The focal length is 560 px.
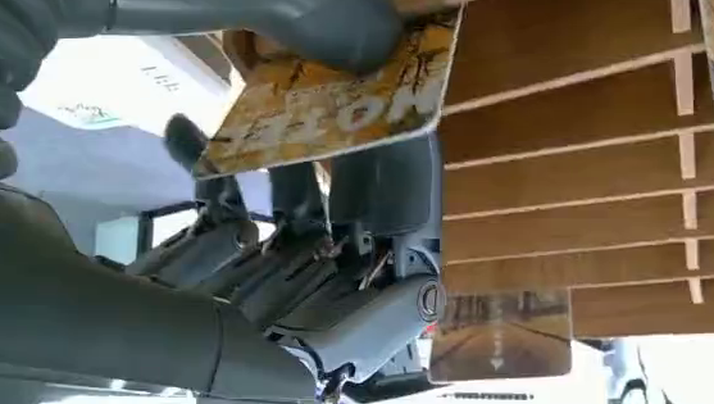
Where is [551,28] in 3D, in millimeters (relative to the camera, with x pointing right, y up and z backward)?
(51, 45, -141)

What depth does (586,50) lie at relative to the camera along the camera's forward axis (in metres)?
0.133

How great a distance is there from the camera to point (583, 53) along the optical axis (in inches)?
5.26

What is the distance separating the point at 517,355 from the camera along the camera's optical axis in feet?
0.682

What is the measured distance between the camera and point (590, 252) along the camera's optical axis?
20.6 centimetres

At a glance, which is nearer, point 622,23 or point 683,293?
point 622,23

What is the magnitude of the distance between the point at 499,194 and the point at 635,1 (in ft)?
0.243

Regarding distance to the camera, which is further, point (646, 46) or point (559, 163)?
point (559, 163)

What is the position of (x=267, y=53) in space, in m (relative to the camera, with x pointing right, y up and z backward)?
(-0.025, 0.041, -0.155)

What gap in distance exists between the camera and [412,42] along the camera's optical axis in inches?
5.04

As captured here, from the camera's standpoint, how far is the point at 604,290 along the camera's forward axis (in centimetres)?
22.5

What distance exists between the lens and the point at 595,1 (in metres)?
0.136

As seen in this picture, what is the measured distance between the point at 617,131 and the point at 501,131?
0.110 feet

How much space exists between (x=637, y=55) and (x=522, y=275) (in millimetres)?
111

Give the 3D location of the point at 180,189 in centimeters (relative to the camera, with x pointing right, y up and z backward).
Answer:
(-97.4, 7.3, -315.3)

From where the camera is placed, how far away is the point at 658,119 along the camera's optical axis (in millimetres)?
142

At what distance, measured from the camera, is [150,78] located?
23.7 centimetres

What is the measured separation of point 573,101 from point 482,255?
72 mm

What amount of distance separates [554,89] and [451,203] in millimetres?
52
